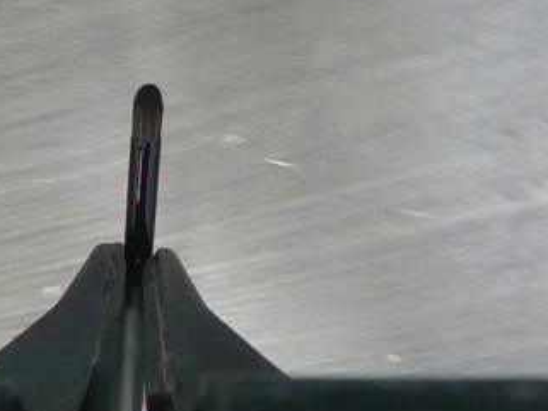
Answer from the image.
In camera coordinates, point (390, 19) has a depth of 24.4 centimetres.
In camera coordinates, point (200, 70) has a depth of 24.6 centimetres.
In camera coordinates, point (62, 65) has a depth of 24.4 centimetres.
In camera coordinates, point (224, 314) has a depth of 26.9 centimetres.
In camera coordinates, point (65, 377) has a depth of 8.0 centimetres.
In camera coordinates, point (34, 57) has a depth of 24.3 centimetres.
